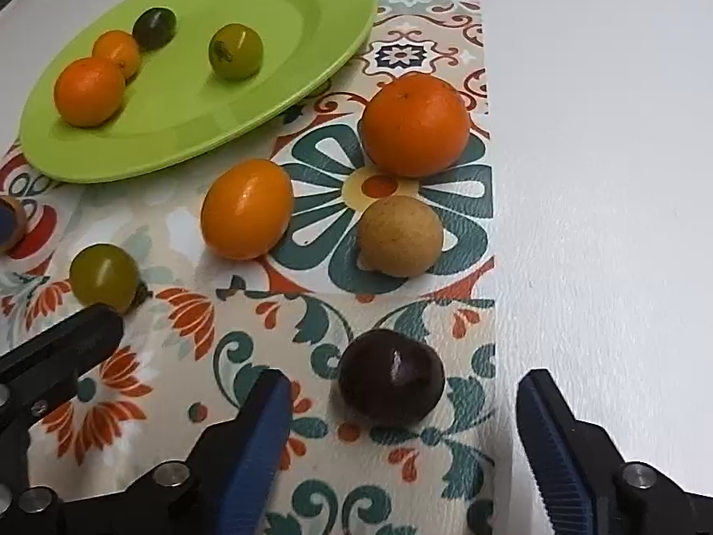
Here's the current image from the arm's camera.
If the arm on the image's right takes whichever of the two is further right, which does it take, the dark fruit at <390, 376> or the green fruit at <235, 51>?
the dark fruit
If the rule is 'grab the dark fruit at <390, 376> unless it is farther from the camera than the green fruit at <235, 51>', should the dark fruit at <390, 376> be grabbed?
yes
A rope from the camera is just long enough to reach the green fruit at <235, 51>. Would it reach the dark fruit at <390, 376> too?
yes
Turn this photo 90° to the right: does the green fruit at <235, 51> end up above or below the dark fruit at <390, 376>?
above
